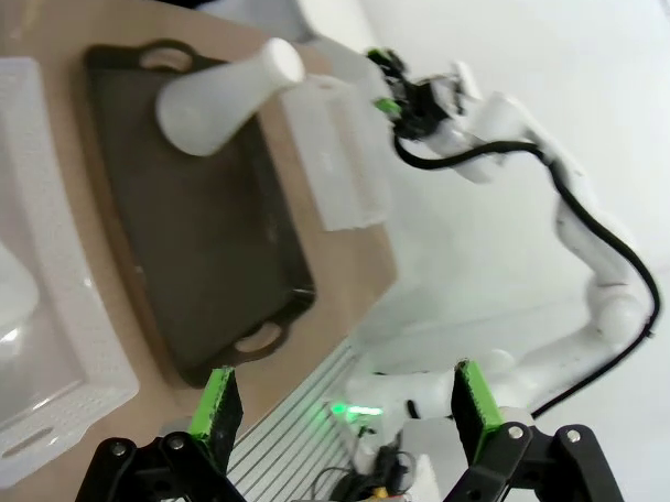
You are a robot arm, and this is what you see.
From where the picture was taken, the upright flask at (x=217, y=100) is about 399 mm away.
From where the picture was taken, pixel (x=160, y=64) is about 442 mm away.
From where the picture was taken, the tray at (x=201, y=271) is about 450 mm away.
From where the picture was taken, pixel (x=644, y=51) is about 1018 mm away.
